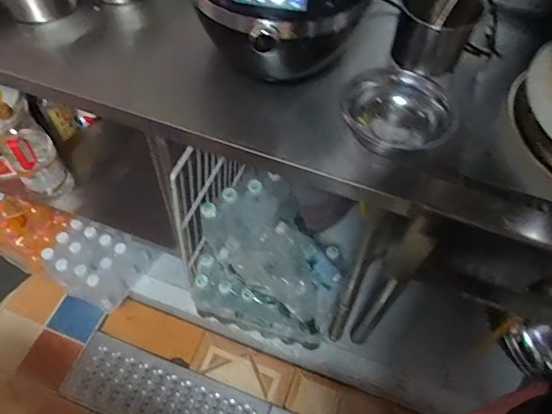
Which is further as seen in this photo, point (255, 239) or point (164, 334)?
point (164, 334)

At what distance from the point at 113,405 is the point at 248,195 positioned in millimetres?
749

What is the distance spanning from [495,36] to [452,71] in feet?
0.584

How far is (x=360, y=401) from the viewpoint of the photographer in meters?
1.329

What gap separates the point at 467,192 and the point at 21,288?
4.473 feet

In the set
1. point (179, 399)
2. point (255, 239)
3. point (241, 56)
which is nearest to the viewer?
point (241, 56)

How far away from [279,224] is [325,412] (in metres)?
0.628

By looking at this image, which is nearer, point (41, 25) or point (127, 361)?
point (41, 25)

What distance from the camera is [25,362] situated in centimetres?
132.8

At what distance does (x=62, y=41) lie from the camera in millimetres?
831

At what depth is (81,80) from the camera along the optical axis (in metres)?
0.869

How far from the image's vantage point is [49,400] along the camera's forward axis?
1.271 m

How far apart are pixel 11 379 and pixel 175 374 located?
46.3cm

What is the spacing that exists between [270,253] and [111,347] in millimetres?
687

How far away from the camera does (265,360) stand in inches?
54.25

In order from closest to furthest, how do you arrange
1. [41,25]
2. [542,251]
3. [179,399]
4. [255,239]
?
[542,251] < [41,25] < [255,239] < [179,399]

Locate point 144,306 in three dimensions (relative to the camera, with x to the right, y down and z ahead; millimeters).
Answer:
(-418, 314, 1423)

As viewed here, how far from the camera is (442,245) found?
0.728 meters

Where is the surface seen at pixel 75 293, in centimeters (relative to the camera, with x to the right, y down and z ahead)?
(-58.0, 24.9, 129.9)

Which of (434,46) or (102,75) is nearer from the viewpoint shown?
(434,46)

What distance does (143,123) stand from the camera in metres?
0.713

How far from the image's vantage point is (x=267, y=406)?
1319mm

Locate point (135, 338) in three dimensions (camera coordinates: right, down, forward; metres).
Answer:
(-0.437, 0.408, 1.395)
